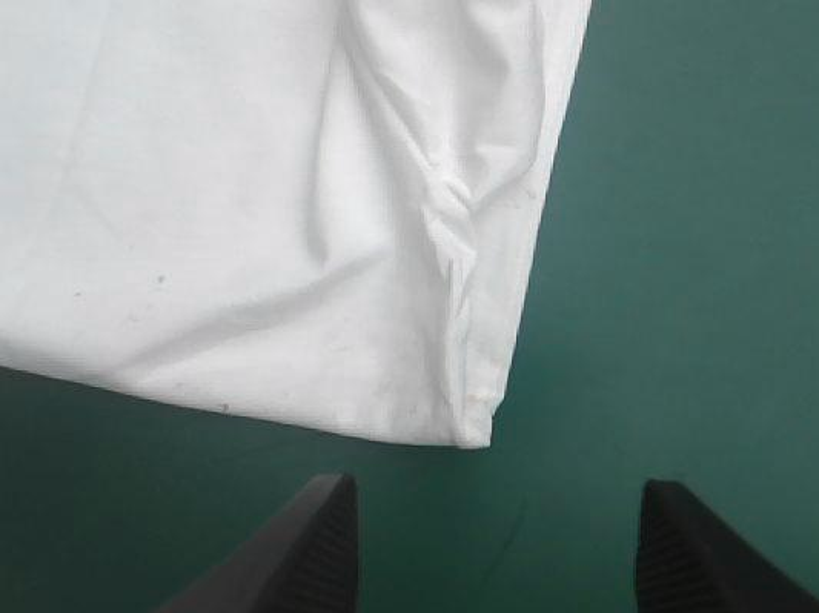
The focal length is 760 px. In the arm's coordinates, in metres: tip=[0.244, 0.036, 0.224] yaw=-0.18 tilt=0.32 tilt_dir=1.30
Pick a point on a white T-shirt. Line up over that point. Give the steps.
White T-shirt: at (271, 203)
Where the gripper would land: (480, 408)
Offset right in the picture ~ -0.071 m
Offset up in the picture ~ 0.068 m
Picture right, in the arm's axes = (cos(yaw), sin(yaw)) = (cos(-0.18), sin(-0.18)) = (0.984, -0.179)
Picture up, in the arm's axes = (-sin(yaw), cos(yaw)) = (0.179, 0.984)
Move = offset right * picture right + offset up * picture up = -0.071 * (0.984, -0.179) + 0.068 * (0.179, 0.984) = (-0.058, 0.080) m
New position = tip + move = (0.244, 0.036) + (-0.058, 0.080) = (0.186, 0.116) m
Distance to move = sqrt((-0.058)**2 + 0.080**2) = 0.099 m
Lined up before moving (within 0.02 m)? 0.099 >= 0.02, so no
